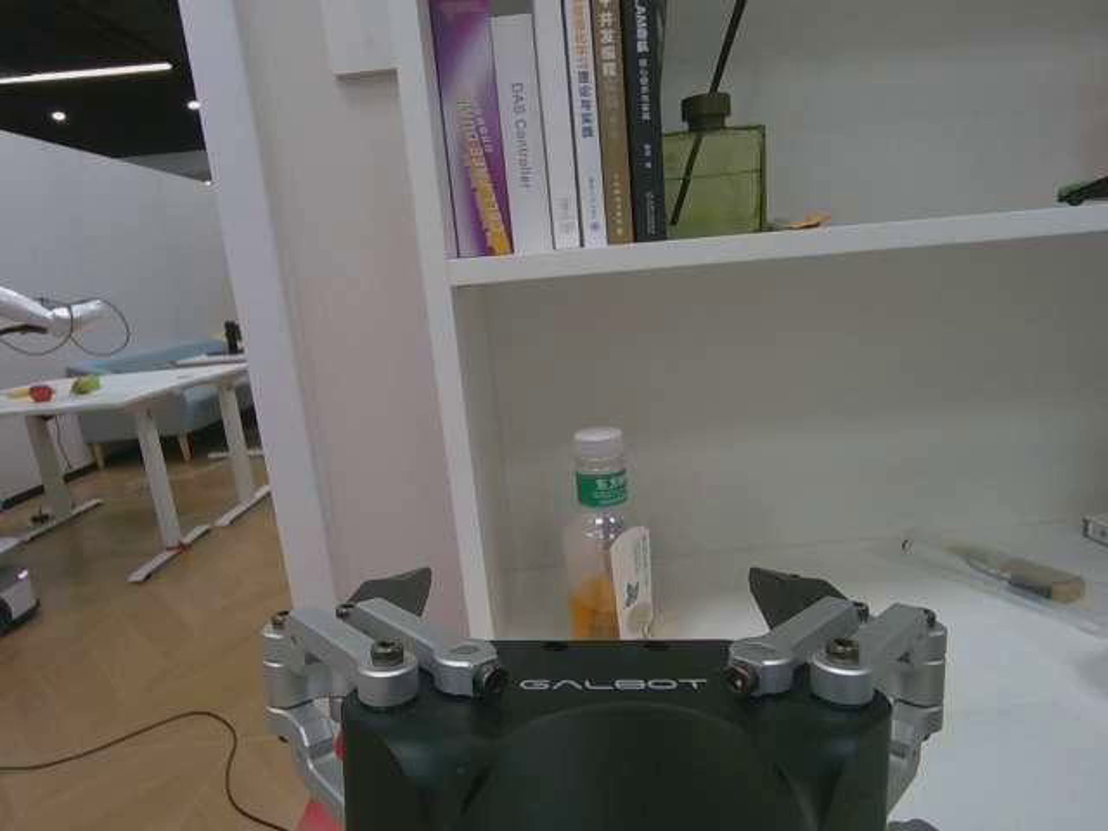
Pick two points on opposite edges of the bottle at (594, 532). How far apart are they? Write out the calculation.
Actual size ≈ 4.5 cm
Edge pixels: (565, 530), (619, 535)
Size in pixels = sqrt((619 - 565)^2 + (535 - 530)^2) = 54 px
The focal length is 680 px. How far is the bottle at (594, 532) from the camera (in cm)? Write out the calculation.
Distance from the camera = focal length * actual size / size in pixels = 680 * 4.5 / 54 = 56.7 cm
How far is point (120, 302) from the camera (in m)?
4.708
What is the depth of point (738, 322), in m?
0.718
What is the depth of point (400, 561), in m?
0.786
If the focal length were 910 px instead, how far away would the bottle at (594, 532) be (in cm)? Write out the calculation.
Distance from the camera = focal length * actual size / size in pixels = 910 * 4.5 / 54 = 75.8 cm
